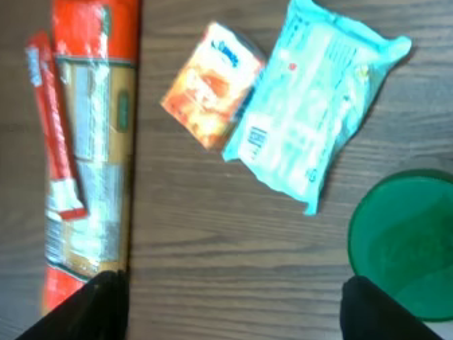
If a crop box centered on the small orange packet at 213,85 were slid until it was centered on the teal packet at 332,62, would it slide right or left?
Right.
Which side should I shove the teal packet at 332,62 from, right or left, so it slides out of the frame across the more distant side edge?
Right.
